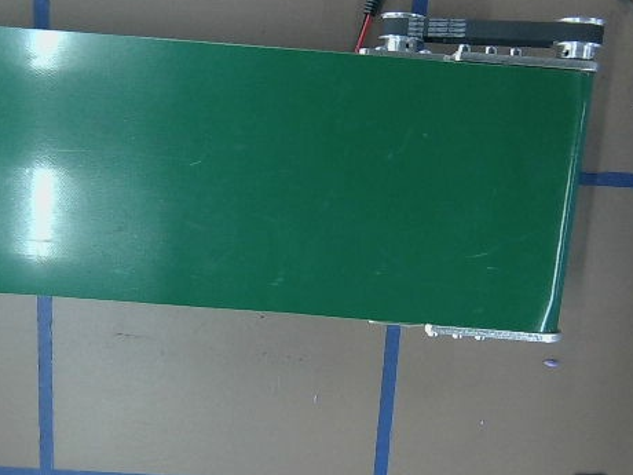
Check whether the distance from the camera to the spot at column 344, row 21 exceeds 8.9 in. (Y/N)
Y

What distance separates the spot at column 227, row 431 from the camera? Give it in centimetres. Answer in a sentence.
From where the picture was taken, the spot at column 227, row 431 is about 46 cm away.

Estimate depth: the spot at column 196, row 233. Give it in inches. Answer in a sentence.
The spot at column 196, row 233 has a depth from the camera of 14 in.

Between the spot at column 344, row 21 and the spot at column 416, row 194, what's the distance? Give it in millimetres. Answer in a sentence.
The actual distance between the spot at column 344, row 21 and the spot at column 416, row 194 is close to 131 mm.

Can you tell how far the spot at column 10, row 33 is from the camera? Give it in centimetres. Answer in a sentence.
Seen from the camera, the spot at column 10, row 33 lies at a depth of 35 cm.

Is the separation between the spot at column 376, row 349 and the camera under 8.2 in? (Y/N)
N

